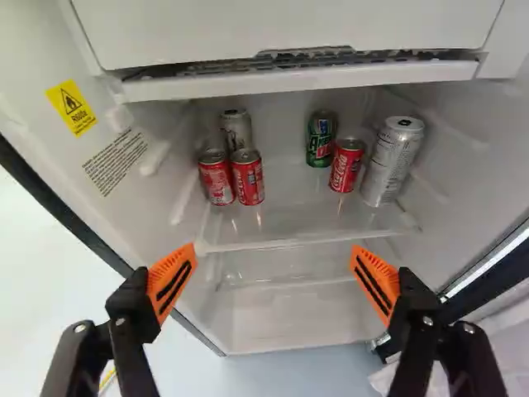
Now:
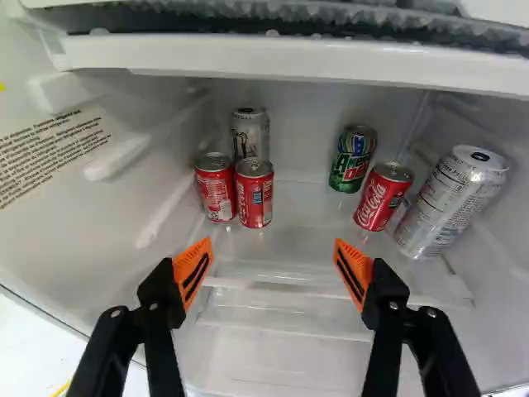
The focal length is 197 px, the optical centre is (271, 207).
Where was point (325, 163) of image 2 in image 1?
[301, 145]
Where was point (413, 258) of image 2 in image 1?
[375, 206]
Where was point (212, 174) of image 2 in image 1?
[213, 166]
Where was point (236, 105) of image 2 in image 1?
[222, 108]
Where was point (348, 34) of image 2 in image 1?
[296, 65]
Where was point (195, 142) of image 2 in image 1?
[192, 143]
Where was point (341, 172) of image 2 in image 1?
[314, 151]
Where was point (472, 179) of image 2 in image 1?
[399, 139]
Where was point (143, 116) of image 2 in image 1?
[161, 127]
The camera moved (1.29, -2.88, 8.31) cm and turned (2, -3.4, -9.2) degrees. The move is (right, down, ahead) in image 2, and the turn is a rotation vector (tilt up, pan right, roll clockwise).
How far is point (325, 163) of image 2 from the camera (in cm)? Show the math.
In image 1: (301, 145)
Lens distortion: small
Without the rotation = (301, 145) rotated by (-2, 3.4, 9.2) degrees = (322, 158)
Parallax in y = 158 − 163 = -5 px, too small to triangulate
Depth by eye ≈ 41.9 cm
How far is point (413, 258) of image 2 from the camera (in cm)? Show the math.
In image 1: (375, 206)
Lens distortion: small
Without the rotation = (375, 206) rotated by (-2, 3.4, 9.2) degrees = (389, 231)
Parallax in y = 231 − 258 = -27 px
Pixels from centre = 231 − 207 = 24 px
Depth = (focal length × move down − pixels from centre × move ahead) / parallax = (197 × (-2.88) − 24 × 8.31) / (-27) = (-567.36 − 199.44) / (-27) = -766.8 / (-27) = 28.4 cm
